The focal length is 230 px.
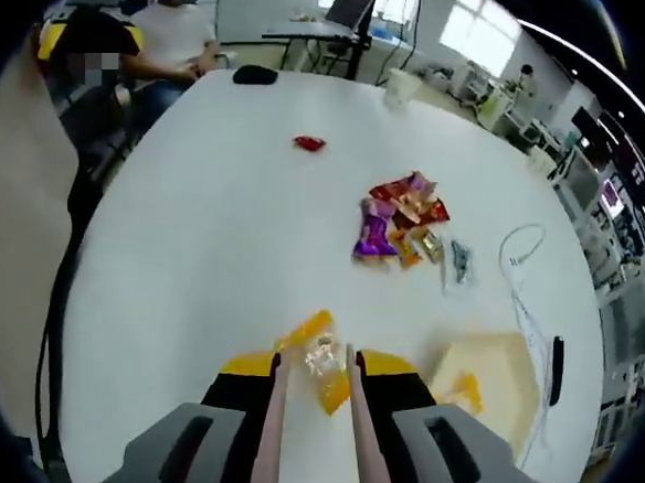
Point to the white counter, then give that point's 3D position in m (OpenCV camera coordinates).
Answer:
(215, 235), at (-0.103, -0.006, 0.211)

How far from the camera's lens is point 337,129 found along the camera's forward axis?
1.120 feet

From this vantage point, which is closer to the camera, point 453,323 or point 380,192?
point 453,323

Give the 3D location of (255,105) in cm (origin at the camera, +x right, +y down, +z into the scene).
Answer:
(-11.6, -24.1, 35.0)

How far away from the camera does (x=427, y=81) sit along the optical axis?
323.4 centimetres

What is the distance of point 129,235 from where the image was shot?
19.0 cm

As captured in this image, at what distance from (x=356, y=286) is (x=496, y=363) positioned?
0.195 meters

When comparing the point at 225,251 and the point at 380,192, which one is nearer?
the point at 225,251

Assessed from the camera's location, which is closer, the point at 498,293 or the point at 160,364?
the point at 160,364

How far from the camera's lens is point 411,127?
1.330 feet

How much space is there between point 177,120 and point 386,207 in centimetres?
36.0

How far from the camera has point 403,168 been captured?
0.321 meters

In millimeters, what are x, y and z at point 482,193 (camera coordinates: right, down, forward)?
(286, -86, 342)

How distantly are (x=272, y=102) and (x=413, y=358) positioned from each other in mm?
439

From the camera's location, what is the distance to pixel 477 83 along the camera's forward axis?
2.663 metres

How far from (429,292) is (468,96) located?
466.2 cm

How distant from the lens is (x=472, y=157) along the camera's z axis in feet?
1.344

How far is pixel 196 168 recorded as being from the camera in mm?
252
